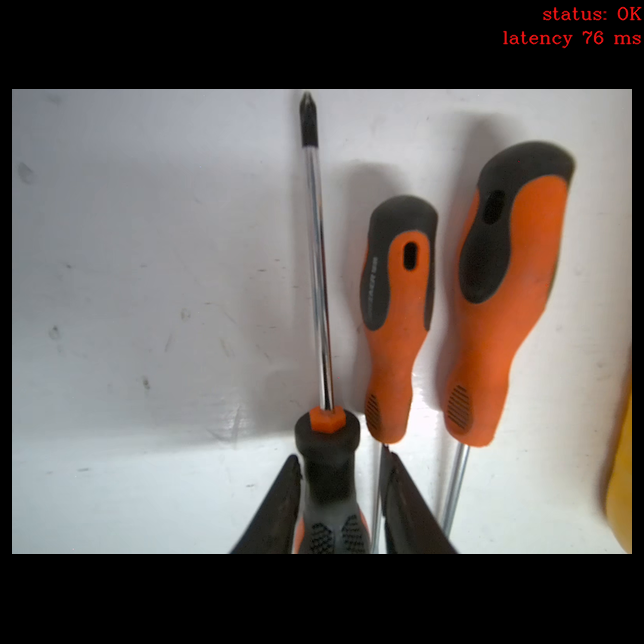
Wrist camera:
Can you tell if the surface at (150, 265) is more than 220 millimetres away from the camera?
no

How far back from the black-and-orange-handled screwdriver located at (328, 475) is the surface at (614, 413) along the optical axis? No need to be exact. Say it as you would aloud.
twenty-nine millimetres

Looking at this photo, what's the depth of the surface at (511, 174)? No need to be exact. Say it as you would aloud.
seventy-three millimetres

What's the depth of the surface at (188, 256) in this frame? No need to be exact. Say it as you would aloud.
ninety-four millimetres

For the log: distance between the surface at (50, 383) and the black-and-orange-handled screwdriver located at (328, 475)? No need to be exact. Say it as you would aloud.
one hundred four millimetres

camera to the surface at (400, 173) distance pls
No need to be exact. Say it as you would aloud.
ninety-one millimetres

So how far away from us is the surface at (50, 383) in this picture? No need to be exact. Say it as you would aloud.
one hundred one millimetres

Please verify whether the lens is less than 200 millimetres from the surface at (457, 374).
yes

